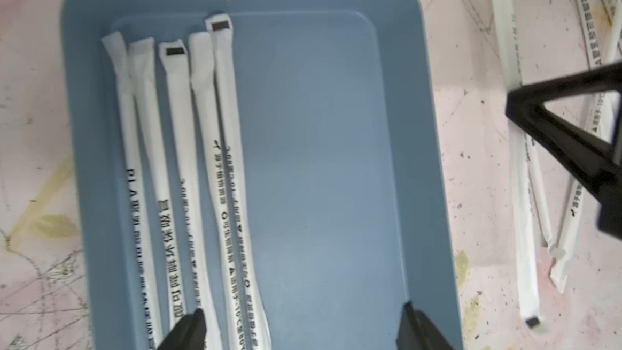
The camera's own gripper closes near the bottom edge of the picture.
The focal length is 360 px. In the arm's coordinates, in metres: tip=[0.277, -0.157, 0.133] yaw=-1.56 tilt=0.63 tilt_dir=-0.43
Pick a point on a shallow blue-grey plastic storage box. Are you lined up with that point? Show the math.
Shallow blue-grey plastic storage box: at (336, 113)
Going straight down, the gripper lands at: (245, 246)
Offset right in the picture ≈ 0.058 m
Offset up in the picture ≈ 0.073 m
Picture right, in the arm's axes = (cos(yaw), sin(yaw)) = (cos(-1.56), sin(-1.56)) = (0.011, -1.000)
Picture up, in the arm's axes = (-sin(yaw), cos(yaw)) = (1.000, 0.011)
Move = offset right × picture right + offset up × picture up = 0.058 × (0.011, -1.000) + 0.073 × (1.000, 0.011) = (0.074, -0.057) m
New position = tip + move = (0.277, -0.157) + (0.074, -0.057) = (0.351, -0.214) m
Distance to move = √(0.074² + (-0.057)²) = 0.093 m
Lined up (within 0.02 m)? 0.093 ≥ 0.02, so no
